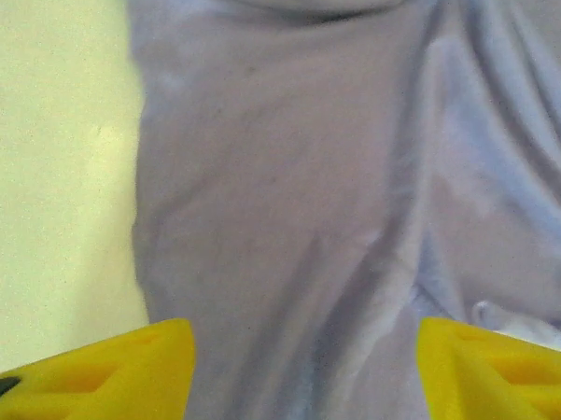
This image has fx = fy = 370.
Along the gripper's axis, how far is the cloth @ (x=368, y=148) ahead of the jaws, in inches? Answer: 4.5 in in the pointing direction.
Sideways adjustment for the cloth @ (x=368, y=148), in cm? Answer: Looks like 3.3 cm right.
